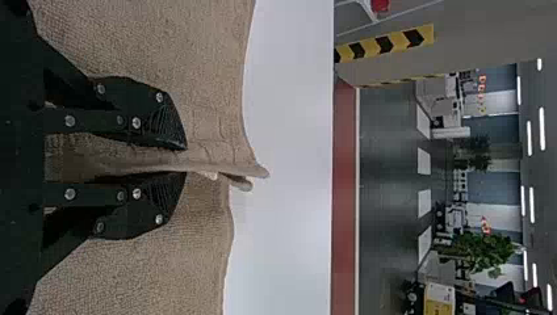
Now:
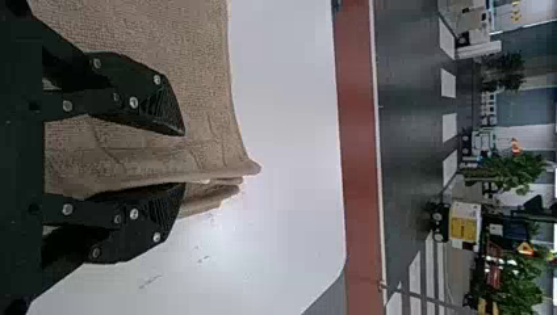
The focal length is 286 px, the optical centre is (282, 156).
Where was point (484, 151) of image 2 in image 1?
[456, 228]
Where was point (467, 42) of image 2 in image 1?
[440, 125]
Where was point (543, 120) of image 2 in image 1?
[510, 200]
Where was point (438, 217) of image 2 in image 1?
[413, 297]
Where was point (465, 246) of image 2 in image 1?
out of view
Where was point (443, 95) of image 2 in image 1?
[419, 172]
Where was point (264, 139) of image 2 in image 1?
out of view
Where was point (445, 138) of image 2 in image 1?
[421, 214]
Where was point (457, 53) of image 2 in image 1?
[432, 133]
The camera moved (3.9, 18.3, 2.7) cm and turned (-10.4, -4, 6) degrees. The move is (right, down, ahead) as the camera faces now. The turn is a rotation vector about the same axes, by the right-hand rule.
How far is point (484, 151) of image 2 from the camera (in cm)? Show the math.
Same point in image 1: (456, 228)
Lens distortion: small
Corrected for the turn = (456, 228) rotated by (10.4, 4, -6) degrees = (484, 157)
Shift in y = 157 - 151 = 6 px, too small to triangulate
Estimated depth ~ 782.6 cm
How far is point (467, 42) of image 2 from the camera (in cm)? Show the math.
Same point in image 1: (440, 125)
Lens distortion: small
Corrected for the turn = (440, 125) rotated by (10.4, 4, -6) degrees = (468, 49)
Shift in y = 49 - 42 = 7 px, too small to triangulate
Estimated depth ~ 753.1 cm
